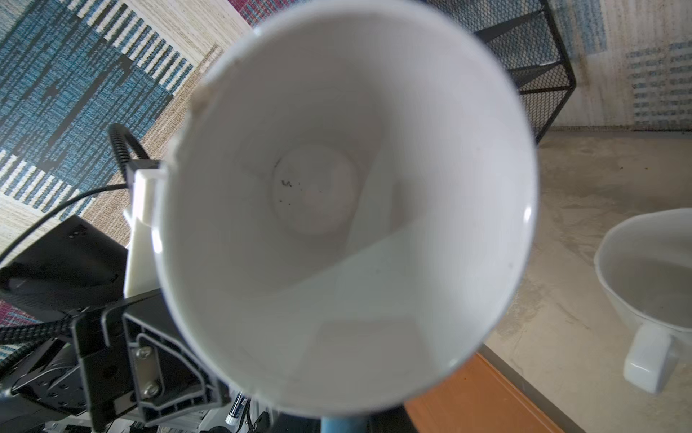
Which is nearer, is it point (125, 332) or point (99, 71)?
point (125, 332)

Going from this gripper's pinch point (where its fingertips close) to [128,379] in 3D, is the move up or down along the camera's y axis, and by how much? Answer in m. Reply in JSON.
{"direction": "down", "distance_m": 0.042}

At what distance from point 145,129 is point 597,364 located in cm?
76.6

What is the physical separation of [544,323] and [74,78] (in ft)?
2.69

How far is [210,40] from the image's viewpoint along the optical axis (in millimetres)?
502

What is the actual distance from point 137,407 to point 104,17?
60.8 cm

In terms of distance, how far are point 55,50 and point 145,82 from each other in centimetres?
12.7

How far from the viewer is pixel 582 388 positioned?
23.7 centimetres

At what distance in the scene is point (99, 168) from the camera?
1.603 ft

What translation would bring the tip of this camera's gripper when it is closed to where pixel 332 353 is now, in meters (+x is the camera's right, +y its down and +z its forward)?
(-0.002, -0.015, -0.029)

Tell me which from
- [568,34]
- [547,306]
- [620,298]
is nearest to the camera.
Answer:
[620,298]

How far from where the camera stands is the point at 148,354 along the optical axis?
0.446 ft

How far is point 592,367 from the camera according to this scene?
239mm

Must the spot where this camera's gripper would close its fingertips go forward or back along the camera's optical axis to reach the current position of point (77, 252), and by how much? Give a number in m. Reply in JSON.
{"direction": "forward", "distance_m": 0.091}

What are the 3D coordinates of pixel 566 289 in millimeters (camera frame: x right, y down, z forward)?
(264, 84, 285)

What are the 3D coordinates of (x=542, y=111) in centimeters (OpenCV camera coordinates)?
(28.2, -13.5, 34.2)

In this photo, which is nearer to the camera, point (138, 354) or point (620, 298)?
point (138, 354)

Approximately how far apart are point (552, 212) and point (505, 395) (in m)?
0.23

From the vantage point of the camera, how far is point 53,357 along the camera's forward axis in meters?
0.19

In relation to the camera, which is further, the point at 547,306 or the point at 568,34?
the point at 568,34

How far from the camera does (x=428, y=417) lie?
312 millimetres

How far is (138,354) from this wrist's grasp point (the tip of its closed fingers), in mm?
120

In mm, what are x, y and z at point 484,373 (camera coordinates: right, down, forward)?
(173, 181, 295)

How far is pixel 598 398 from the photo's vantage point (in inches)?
8.93

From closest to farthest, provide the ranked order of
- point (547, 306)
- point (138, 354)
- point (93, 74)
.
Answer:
point (138, 354), point (547, 306), point (93, 74)

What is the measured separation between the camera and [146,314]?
13.5 cm

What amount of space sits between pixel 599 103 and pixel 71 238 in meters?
0.62
